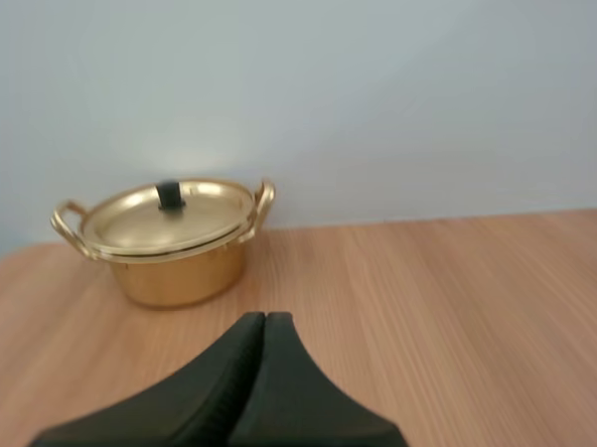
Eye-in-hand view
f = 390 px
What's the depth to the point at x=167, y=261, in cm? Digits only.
33.6
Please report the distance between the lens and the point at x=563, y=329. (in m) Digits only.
0.317
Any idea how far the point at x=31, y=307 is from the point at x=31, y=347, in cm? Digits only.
6.7
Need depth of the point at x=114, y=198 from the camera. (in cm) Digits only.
42.1
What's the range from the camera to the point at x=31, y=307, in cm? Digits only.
39.5
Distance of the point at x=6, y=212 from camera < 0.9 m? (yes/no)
Yes.
